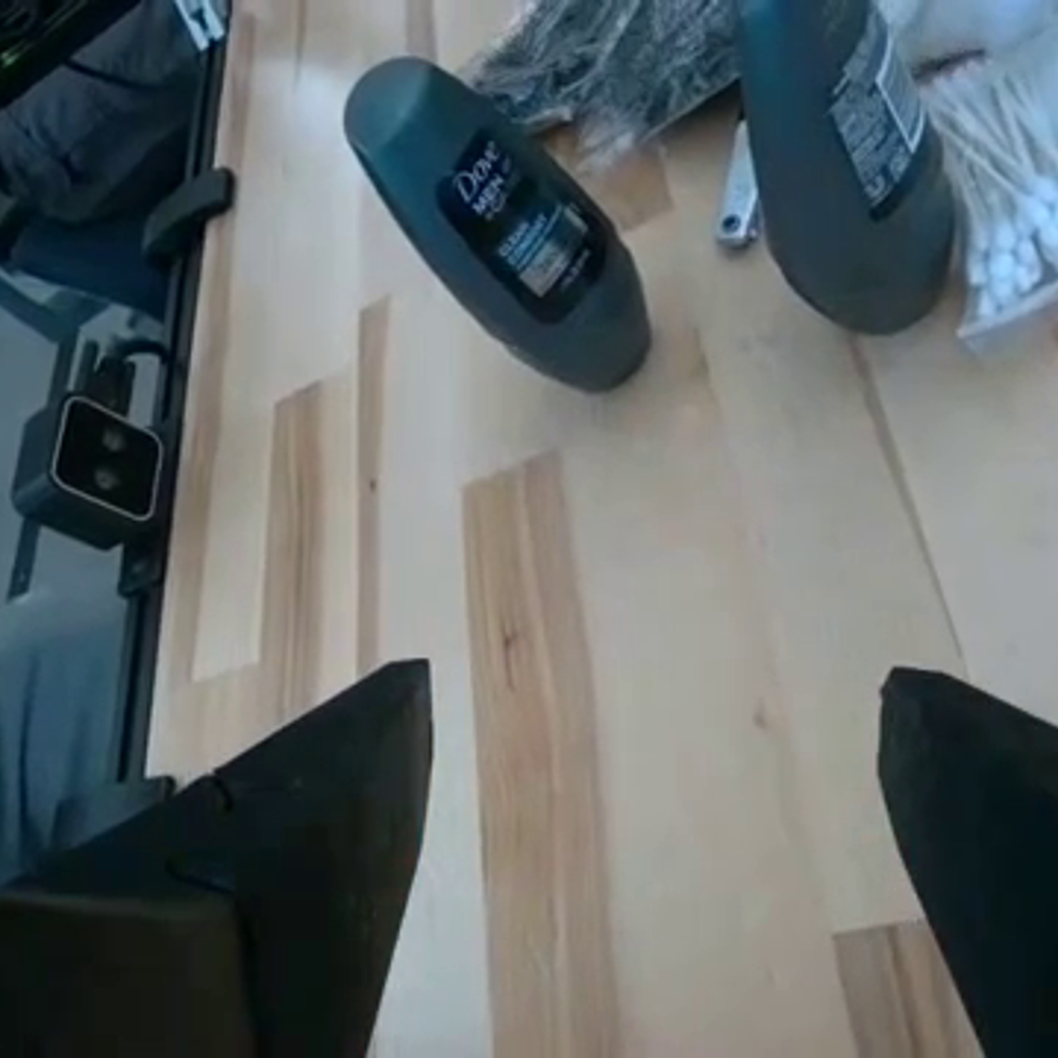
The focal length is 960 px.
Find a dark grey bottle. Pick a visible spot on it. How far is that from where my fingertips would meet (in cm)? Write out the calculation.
Where the fingertips would meet: at (660, 695), depth: about 10.9 cm
Dark grey bottle: at (509, 230), depth: about 24.5 cm
Forward = object depth - fingertip depth = 24.5 - 10.9 = 13.6 cm
Right of the fingertips: about -2.5 cm
Down from the fingertips: about -9.6 cm
Straight-line distance = sqrt(forward^2 + right^2 + down^2) = sqrt(13.6^2 + (-2.5)^2 + (-9.6)^2) = 16.8 cm
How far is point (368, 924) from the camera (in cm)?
8.4
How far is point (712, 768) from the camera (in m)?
0.24
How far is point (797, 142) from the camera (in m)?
0.20
